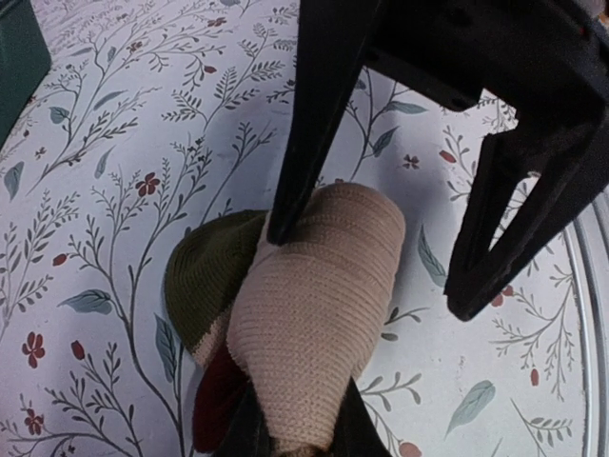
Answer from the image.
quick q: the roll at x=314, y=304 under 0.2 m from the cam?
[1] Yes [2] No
[1]
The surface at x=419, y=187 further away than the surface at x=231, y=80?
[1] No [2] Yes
[1]
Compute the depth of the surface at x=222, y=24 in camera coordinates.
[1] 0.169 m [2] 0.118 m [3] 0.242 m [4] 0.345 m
[3]
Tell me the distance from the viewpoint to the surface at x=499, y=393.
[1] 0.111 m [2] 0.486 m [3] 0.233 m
[1]
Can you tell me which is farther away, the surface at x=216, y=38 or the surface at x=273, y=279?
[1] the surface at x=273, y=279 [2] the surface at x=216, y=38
[2]
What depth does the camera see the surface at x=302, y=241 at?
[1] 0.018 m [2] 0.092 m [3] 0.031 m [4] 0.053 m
[2]
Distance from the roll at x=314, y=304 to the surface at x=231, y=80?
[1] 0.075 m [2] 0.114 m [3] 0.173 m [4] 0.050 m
[3]
